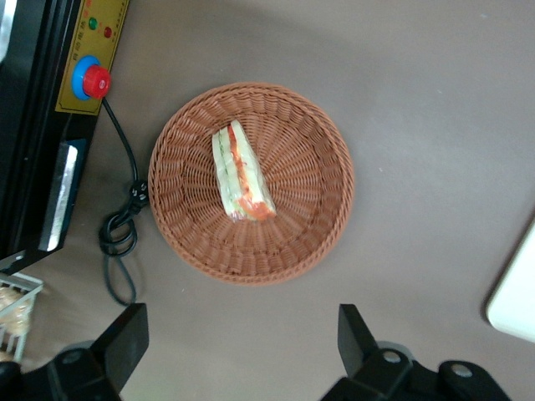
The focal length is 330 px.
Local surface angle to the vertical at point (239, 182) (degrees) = 42
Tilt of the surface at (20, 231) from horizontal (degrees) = 82
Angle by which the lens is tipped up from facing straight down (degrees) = 12
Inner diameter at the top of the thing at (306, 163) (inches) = 10.7
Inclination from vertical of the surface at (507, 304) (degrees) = 88
